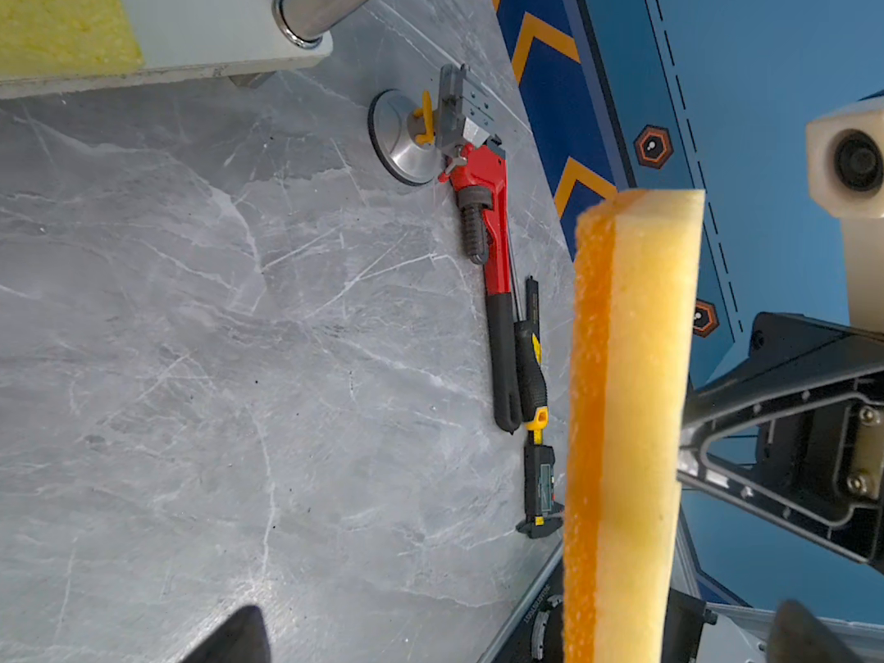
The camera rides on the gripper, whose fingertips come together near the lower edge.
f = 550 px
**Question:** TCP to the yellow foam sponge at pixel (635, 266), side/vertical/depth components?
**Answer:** right 2.1 centimetres, up 5.2 centimetres, forward 2.9 centimetres

